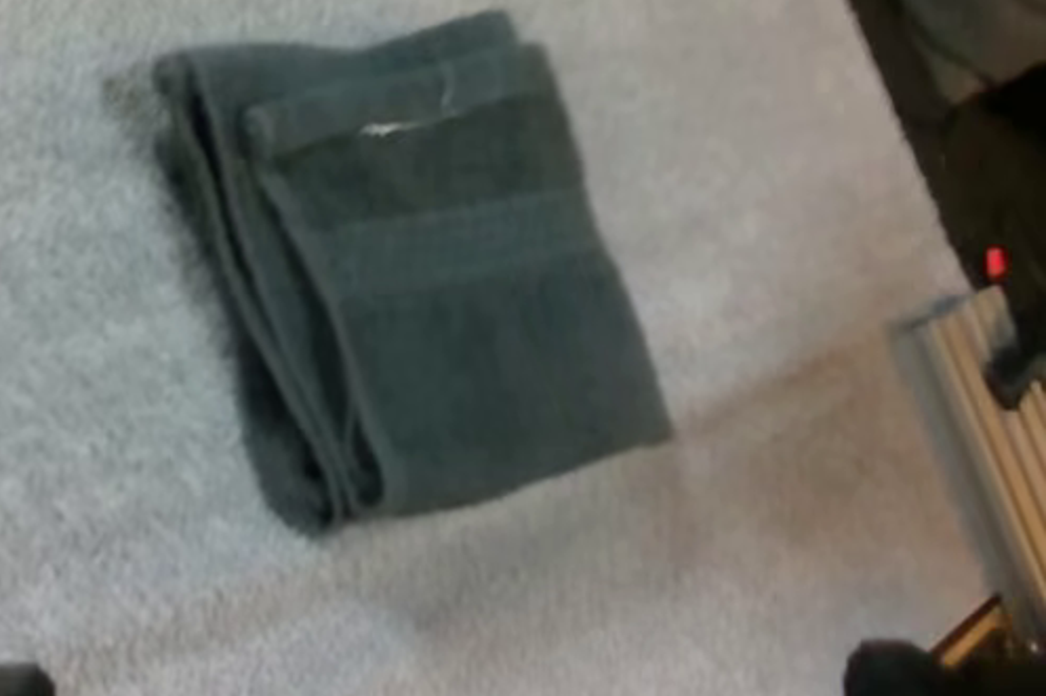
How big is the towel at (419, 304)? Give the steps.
True size ~ 14.4 cm
Opposite edges: (345, 52), (478, 502)
Apparent size = sqrt((478 - 345)**2 + (502 - 52)**2) = 469 px
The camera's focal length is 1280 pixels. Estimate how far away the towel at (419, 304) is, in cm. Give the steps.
Depth = focal length * true size / apparent size = 1280 * 14.4 / 469 = 39.3 cm
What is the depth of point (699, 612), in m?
0.449
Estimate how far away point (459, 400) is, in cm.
39.4
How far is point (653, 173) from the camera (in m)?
0.496
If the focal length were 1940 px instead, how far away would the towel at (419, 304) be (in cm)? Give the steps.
Depth = focal length * true size / apparent size = 1940 * 14.4 / 469 = 59.6 cm
